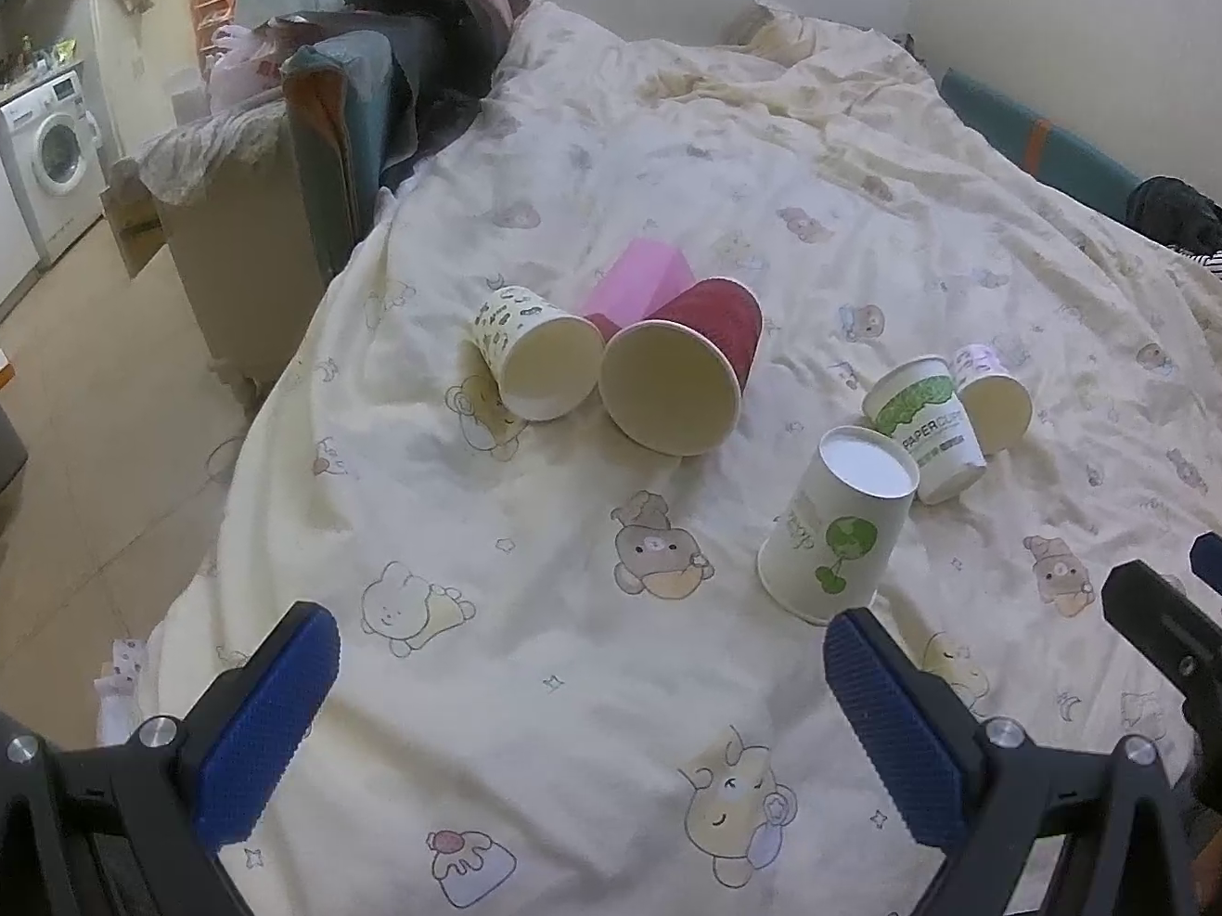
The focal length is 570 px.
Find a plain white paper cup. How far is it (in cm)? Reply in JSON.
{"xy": [826, 552], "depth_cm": 24.6}
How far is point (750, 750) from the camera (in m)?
0.20
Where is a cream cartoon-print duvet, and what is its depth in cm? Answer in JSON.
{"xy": [578, 766], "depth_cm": 18.8}
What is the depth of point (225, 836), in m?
0.06
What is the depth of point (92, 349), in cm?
116.6
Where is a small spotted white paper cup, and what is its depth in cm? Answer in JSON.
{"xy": [542, 354], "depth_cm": 32.9}
